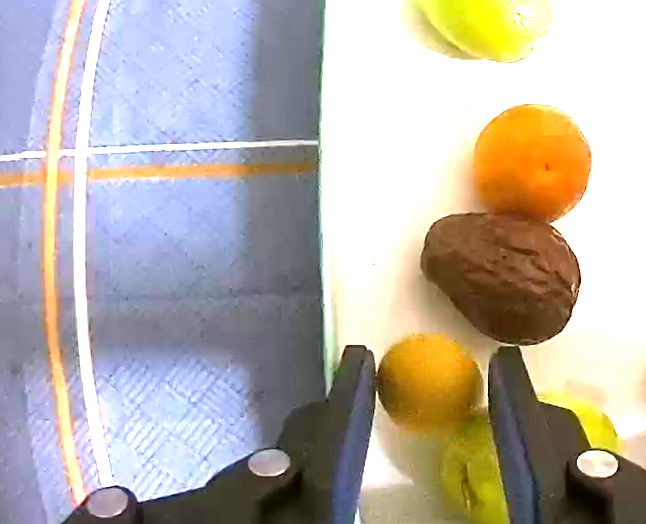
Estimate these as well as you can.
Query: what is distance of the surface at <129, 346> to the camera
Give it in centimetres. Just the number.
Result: 14.2
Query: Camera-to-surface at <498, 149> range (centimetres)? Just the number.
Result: 14.0
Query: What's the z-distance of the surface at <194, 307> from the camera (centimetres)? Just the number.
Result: 14.6
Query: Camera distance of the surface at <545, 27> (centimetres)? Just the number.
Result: 14.6
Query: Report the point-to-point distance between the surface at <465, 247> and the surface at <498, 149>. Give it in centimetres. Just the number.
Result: 3.0
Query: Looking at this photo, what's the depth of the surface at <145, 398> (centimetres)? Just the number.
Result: 14.0
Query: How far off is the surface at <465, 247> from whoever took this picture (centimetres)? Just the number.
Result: 13.5
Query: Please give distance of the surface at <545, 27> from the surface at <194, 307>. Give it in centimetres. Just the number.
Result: 13.4
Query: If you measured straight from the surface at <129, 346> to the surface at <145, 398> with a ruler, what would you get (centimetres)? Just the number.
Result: 1.5
